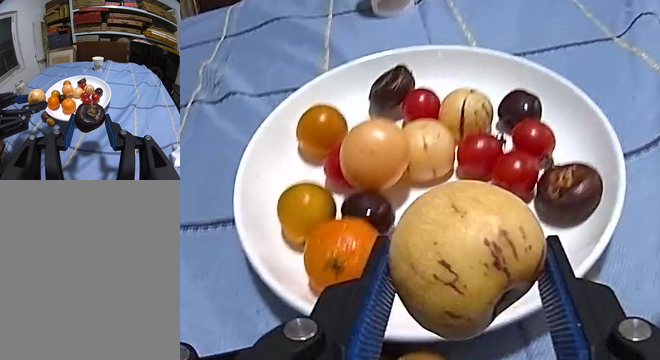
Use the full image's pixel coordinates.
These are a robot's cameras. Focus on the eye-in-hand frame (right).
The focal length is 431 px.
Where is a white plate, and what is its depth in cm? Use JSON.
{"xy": [263, 185], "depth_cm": 26.9}
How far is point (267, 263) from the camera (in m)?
0.21
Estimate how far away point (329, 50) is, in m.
0.46
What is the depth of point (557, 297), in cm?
9.5
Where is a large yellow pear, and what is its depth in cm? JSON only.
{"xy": [465, 255], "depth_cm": 9.3}
